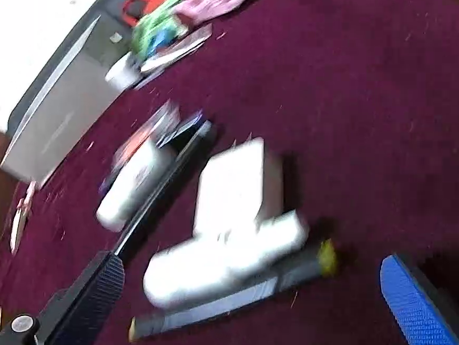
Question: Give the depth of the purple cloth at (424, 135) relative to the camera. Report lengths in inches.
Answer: 5.6

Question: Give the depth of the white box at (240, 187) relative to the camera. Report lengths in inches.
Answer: 6.9

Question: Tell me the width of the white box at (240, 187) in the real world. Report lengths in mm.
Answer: 51

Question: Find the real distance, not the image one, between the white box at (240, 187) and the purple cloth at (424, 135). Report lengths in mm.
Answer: 100

